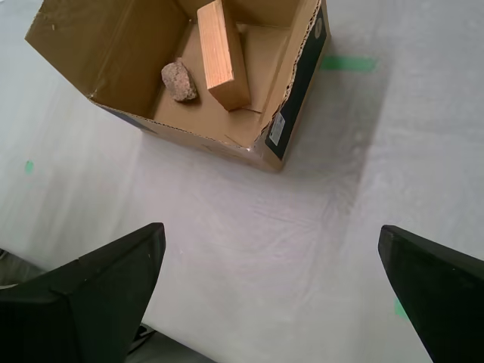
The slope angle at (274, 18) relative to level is 86°.
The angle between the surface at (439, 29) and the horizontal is 0°.
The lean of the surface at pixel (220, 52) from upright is 87°.
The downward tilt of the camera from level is 66°.
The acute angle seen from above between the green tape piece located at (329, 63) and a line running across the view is 15°.
